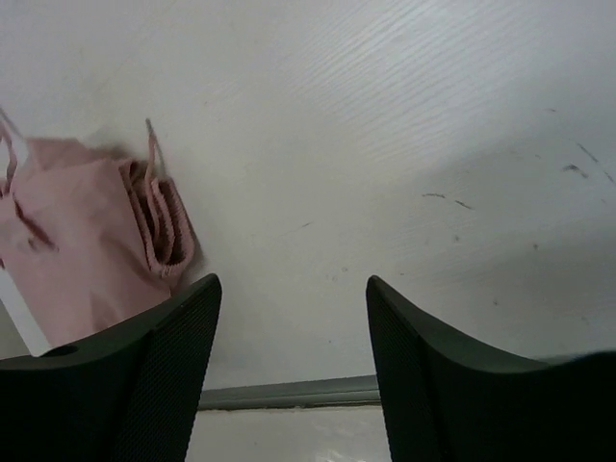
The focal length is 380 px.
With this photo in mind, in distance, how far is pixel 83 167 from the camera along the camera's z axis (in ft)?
1.222

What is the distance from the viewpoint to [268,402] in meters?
0.446

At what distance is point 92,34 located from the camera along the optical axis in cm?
39.6

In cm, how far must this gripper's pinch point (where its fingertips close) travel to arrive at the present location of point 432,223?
17.0

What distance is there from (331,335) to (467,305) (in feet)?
0.434

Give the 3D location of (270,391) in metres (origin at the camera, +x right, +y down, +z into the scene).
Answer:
(-0.043, 0.179, 0.436)

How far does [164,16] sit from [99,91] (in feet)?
0.430

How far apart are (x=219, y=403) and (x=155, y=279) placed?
202 mm

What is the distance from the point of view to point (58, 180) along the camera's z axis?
0.378 metres

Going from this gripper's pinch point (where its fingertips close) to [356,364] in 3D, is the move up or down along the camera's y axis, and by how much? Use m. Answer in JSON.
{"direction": "down", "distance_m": 0.106}

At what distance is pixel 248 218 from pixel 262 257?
0.041 metres

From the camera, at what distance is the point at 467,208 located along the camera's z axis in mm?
269

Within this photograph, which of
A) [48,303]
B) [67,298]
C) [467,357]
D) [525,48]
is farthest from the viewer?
[48,303]

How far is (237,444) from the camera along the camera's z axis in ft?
1.604

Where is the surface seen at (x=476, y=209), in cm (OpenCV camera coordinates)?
(12.0, -1.9, 26.6)

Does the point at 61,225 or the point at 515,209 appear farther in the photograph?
the point at 61,225

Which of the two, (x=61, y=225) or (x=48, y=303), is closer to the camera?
(x=61, y=225)

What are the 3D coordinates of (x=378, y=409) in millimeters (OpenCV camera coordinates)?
(68, 166, 359)

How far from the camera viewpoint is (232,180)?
1.196 ft

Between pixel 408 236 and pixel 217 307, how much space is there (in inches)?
7.65

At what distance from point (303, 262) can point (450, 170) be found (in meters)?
0.154

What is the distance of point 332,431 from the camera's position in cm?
39.9

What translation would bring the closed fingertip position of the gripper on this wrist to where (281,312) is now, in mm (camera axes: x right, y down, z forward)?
(-21, 61, 237)

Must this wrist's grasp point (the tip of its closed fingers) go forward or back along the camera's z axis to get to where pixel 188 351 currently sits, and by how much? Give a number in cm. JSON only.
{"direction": "back", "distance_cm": 4.1}

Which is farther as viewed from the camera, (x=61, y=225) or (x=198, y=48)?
(x=61, y=225)

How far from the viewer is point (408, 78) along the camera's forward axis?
0.858 ft

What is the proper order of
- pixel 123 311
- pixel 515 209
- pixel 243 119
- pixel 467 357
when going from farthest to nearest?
pixel 123 311 → pixel 243 119 → pixel 515 209 → pixel 467 357
